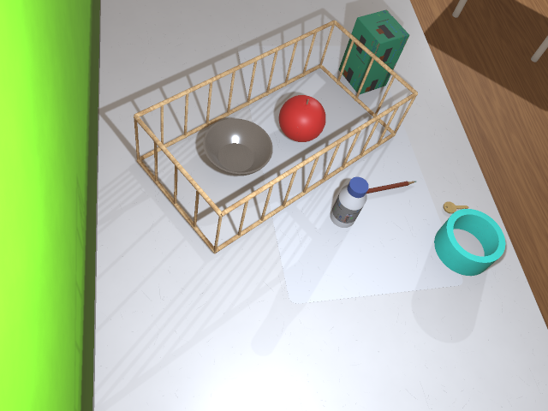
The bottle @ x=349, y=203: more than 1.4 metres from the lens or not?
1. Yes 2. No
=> 2
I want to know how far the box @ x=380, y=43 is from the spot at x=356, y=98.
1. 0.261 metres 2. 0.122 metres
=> 2
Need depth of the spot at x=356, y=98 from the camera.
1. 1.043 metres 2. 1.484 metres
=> 1
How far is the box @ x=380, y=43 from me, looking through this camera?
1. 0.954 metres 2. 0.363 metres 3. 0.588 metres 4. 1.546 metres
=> 1
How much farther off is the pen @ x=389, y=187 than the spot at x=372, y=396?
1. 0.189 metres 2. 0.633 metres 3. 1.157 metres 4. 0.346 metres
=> 1
